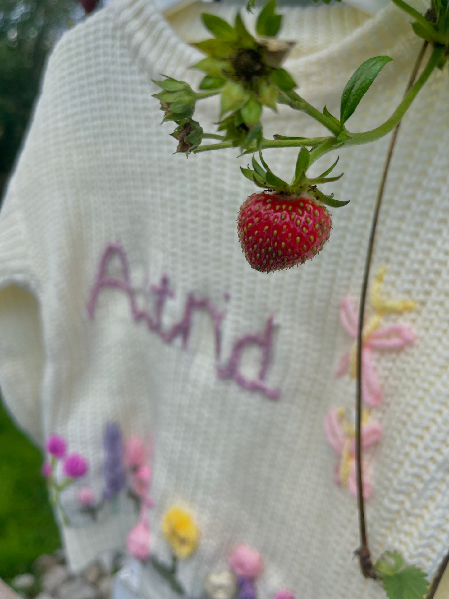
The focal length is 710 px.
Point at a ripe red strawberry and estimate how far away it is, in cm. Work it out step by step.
Position in the image: (281, 229)
Endpoints: (239, 237), (332, 221)
Apparent span = √((332 - 239)² + (237 - 221)²) = 94 px
Physical span ≈ 2.7 cm
Depth = focal length · physical span / apparent span = 710 · 2.7 / 94 = 20.4 cm
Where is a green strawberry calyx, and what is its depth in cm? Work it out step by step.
Position in the image: (297, 180)
Endpoints: (240, 168), (348, 201)
Apparent span = √((348 - 240)² + (201 - 168)²) = 113 px
Physical span ≈ 3.3 cm
Depth = focal length · physical span / apparent span = 710 · 3.3 / 113 = 20.7 cm
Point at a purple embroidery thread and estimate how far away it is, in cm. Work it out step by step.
Position in the image: (186, 322)
Endpoints: (98, 268), (279, 390)
Apparent span = √((279 - 98)² + (390 - 268)²) = 218 px
Physical span ≈ 11.1 cm
Depth = focal length · physical span / apparent span = 710 · 11.1 / 218 = 36.2 cm
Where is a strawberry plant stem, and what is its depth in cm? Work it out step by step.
Position in the image: (363, 526)
Endpoints: (363, 573), (424, 45)
Apparent span = √((424 - 363)² + (573 - 45)²) = 532 px
Physical span ≈ 20.1 cm
Depth = focal length · physical span / apparent span = 710 · 20.1 / 532 = 26.8 cm
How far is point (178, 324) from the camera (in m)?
0.359
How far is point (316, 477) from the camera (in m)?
0.325
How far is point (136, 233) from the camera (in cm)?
37.1
